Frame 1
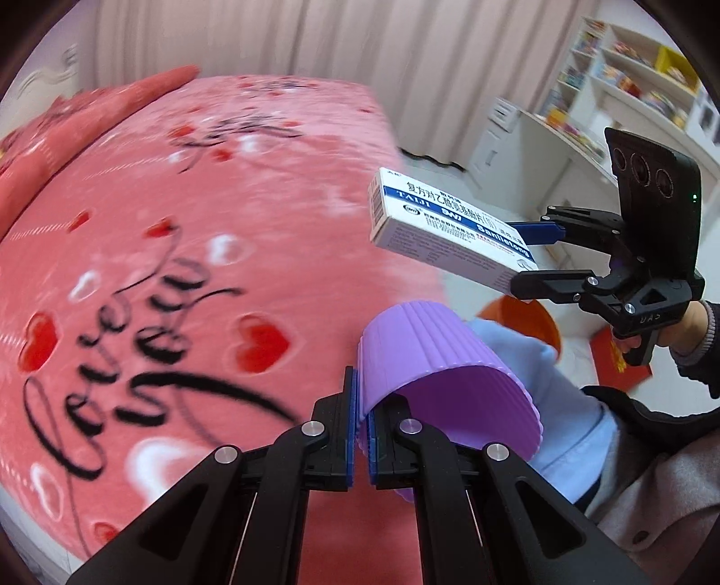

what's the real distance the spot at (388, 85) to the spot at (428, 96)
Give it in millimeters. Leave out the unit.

277

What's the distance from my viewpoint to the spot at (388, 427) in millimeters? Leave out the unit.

78

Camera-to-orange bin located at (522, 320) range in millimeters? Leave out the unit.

652

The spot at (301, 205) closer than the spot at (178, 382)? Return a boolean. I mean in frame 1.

False

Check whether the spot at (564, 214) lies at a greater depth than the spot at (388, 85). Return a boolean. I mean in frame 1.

False

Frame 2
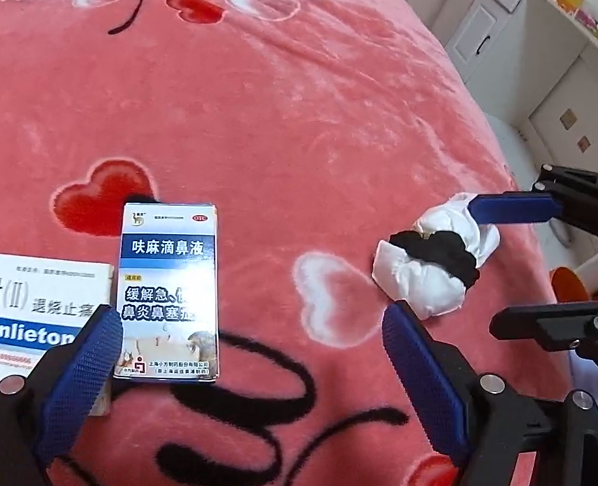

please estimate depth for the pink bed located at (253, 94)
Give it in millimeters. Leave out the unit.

226

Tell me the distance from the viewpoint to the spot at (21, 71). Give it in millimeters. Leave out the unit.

172

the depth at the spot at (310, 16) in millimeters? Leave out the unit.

329

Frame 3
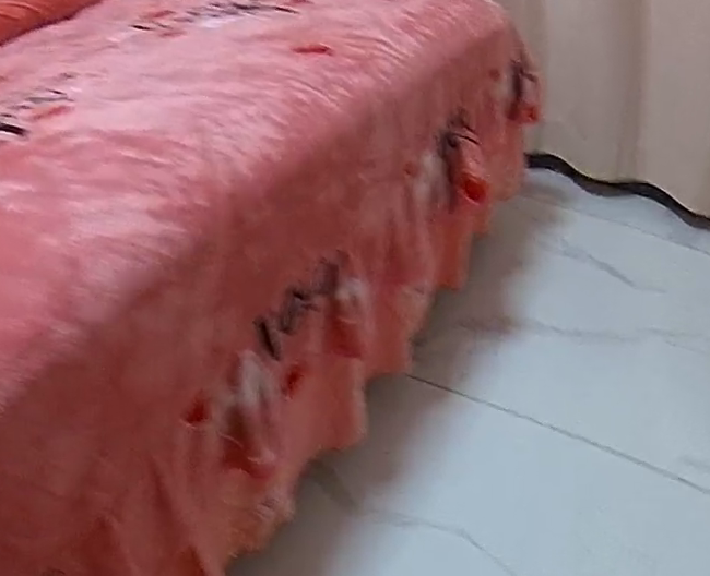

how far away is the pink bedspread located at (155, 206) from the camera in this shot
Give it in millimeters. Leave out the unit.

487

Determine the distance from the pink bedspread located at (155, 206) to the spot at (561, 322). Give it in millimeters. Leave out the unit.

899

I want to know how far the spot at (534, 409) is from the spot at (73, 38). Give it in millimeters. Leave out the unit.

1030

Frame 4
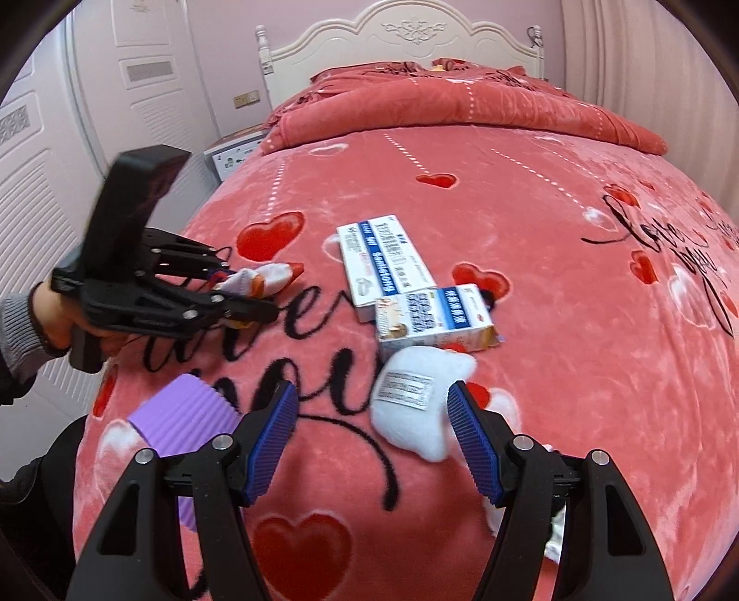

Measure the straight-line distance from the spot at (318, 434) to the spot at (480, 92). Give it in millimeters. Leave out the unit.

820

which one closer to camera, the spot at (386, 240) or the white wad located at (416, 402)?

white wad located at (416, 402)

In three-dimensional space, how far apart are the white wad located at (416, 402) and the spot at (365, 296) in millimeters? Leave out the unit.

85

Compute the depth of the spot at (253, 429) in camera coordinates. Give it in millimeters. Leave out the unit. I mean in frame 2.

129

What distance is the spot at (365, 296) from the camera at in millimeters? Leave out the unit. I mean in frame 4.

193

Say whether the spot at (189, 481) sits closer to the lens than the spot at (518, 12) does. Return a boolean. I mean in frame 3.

True

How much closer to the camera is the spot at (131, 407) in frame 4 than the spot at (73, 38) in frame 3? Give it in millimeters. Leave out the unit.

989

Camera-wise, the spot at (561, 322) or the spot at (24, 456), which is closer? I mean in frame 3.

spot at (24, 456)

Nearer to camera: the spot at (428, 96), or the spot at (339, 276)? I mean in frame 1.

spot at (339, 276)

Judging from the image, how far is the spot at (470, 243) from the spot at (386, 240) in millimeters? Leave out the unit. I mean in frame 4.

82

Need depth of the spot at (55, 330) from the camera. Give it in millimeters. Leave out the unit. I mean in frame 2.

101

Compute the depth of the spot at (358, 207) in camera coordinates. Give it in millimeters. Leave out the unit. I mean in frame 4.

319

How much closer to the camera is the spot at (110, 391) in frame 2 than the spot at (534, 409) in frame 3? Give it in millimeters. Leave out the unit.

903

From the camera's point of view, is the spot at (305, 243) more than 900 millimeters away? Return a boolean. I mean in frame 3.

False

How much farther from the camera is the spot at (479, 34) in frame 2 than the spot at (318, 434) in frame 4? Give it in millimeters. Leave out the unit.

1222

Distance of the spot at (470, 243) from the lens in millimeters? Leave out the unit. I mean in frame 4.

251

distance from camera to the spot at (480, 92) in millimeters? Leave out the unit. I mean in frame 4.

535

